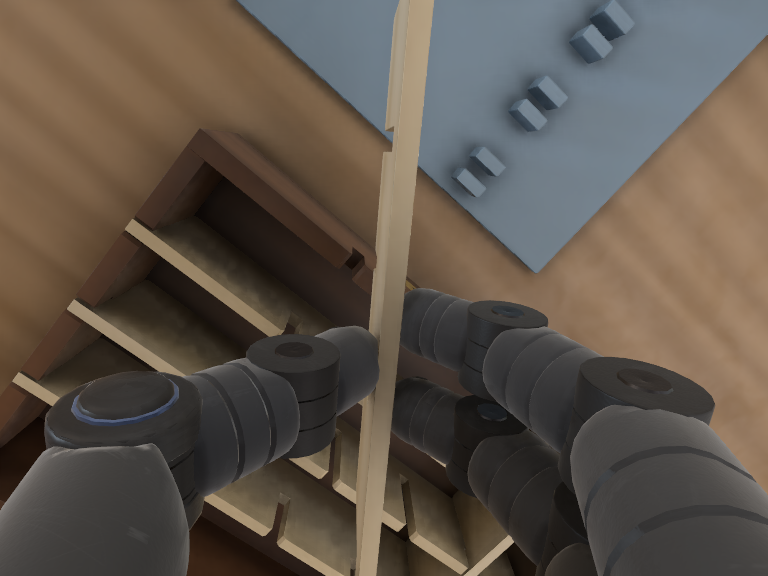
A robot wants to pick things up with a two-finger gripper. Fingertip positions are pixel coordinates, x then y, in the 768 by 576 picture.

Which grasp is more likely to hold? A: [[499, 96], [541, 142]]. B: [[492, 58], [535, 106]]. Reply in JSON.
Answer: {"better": "A", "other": "finger_hits_object"}

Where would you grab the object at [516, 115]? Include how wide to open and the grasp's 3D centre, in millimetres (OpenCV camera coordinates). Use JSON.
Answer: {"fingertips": [[497, 85], [547, 147]], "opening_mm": 42, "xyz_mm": [72, -89, 246]}

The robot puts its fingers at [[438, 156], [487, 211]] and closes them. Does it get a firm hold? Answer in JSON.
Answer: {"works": true}

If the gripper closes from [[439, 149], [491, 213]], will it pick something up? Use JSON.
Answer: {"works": true}

